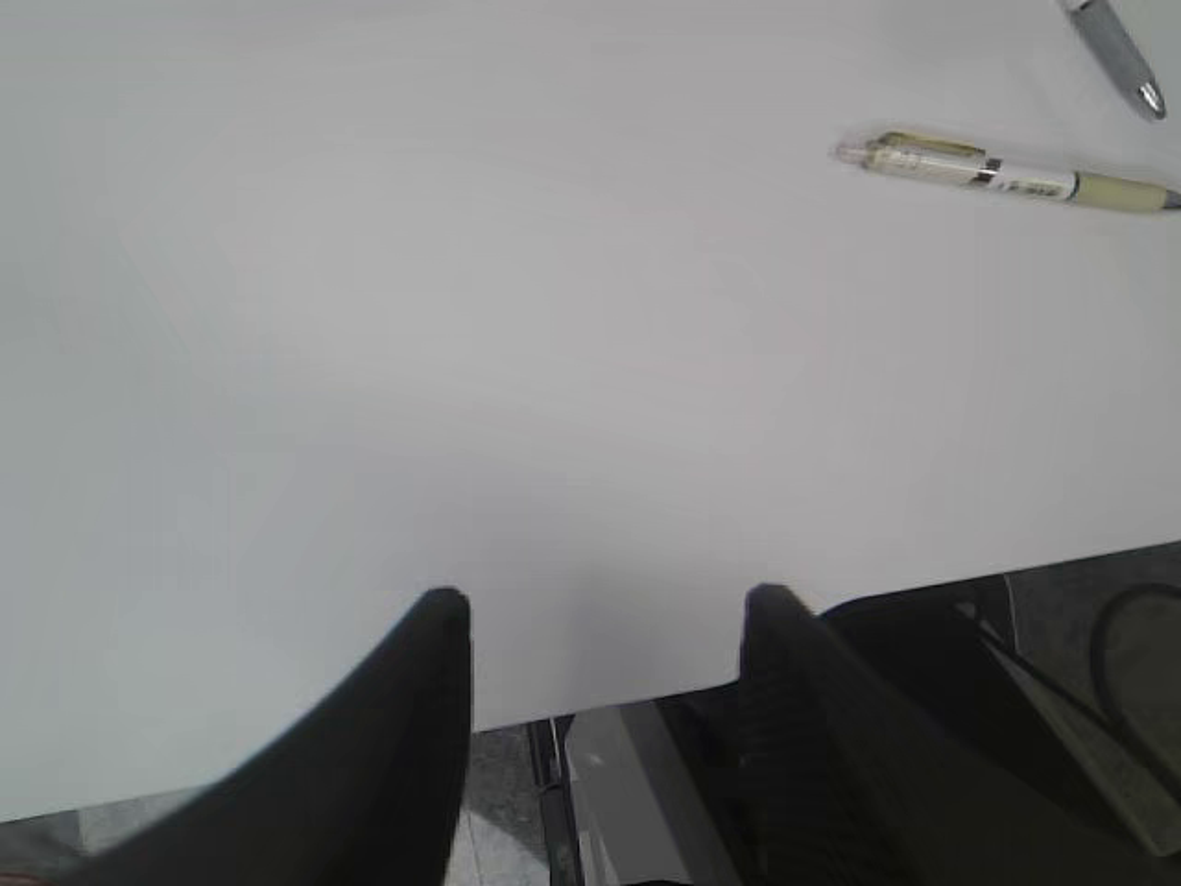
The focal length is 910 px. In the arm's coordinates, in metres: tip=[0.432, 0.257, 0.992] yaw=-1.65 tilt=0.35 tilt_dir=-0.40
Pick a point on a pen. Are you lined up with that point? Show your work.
Pen: pixel (905, 155)
Going straight down, the gripper lands at: (531, 476)
Error right in the image ~ 0.141 m
Error up in the image ~ 0.124 m
Image right, in the arm's axes = (cos(yaw), sin(yaw)) = (cos(-1.65), sin(-1.65)) = (-0.079, -0.997)
Image up, in the arm's axes = (-sin(yaw), cos(yaw)) = (0.997, -0.079)
Move = error right * image right + error up * image up = 0.141 * (-0.079, -0.997) + 0.124 * (0.997, -0.079) = (0.112, -0.150) m
Goal = tip + move = (0.432, 0.257) + (0.112, -0.150) = (0.544, 0.107) m
Length of the move = sqrt(0.112**2 + (-0.150)**2) = 0.187 m
Lined up (within 0.02 m)? 0.187 >= 0.02, so no
